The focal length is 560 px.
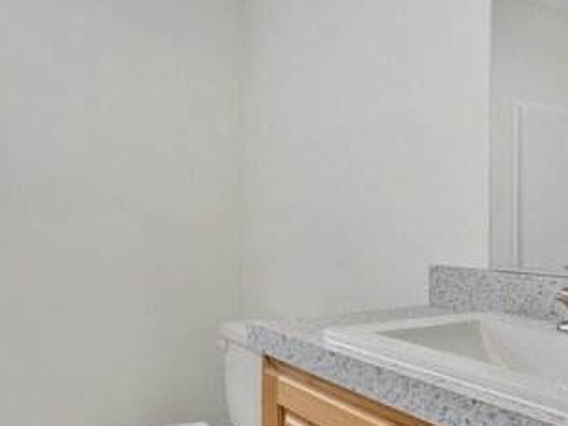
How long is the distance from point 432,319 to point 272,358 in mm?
351

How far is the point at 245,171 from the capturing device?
8.00 feet

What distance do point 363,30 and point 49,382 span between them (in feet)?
5.41

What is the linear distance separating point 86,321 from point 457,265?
1345 mm

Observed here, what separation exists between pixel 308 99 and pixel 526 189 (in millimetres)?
898

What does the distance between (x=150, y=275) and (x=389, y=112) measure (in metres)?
1.11

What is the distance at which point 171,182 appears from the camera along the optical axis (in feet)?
7.41

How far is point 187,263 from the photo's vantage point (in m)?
2.29

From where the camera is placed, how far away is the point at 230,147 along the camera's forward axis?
243 cm

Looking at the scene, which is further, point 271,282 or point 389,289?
point 271,282

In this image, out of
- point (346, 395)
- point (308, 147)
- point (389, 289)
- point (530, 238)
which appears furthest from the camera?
point (308, 147)

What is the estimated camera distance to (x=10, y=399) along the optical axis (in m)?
1.89

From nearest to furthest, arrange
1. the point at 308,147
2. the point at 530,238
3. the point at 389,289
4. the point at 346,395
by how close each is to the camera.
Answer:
the point at 346,395 < the point at 530,238 < the point at 389,289 < the point at 308,147

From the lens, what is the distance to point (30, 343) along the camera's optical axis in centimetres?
193

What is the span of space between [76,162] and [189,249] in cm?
58

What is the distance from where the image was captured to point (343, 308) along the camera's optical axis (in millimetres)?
1903

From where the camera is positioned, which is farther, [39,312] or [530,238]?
[39,312]

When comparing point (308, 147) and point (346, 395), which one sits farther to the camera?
point (308, 147)

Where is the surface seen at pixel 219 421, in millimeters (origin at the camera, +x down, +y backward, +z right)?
(895, -2342, -286)

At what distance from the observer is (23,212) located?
6.35 feet

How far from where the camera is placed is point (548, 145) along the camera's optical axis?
140 cm

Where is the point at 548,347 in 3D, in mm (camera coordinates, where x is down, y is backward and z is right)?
(251, -1094, 482)

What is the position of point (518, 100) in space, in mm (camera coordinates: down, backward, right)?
(-263, -1423, 548)
